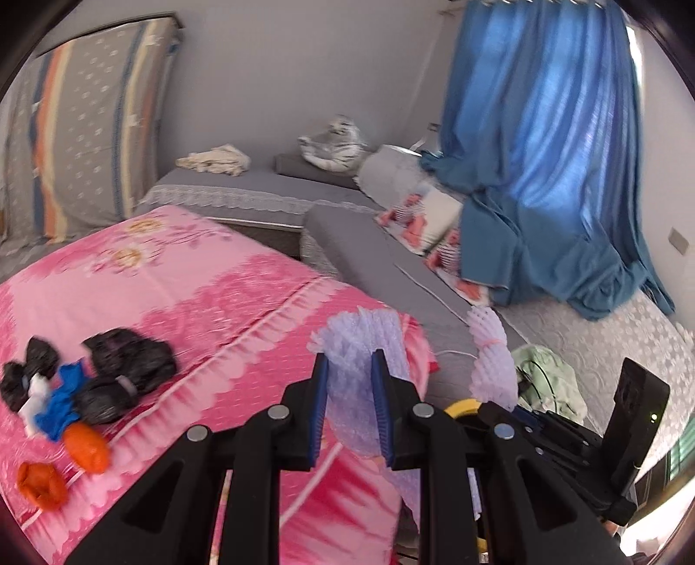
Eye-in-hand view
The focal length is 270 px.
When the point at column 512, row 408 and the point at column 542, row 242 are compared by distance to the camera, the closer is the point at column 512, row 408.
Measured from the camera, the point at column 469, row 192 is 124.7 centimeters away.
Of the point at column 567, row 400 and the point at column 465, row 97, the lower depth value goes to the point at column 567, row 400.
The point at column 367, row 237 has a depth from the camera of 121.0 centimeters.
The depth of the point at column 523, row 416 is 16.3 centimeters.
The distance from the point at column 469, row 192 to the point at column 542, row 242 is 50.2 centimeters.
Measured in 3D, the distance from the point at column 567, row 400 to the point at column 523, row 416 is 63.5 centimeters.
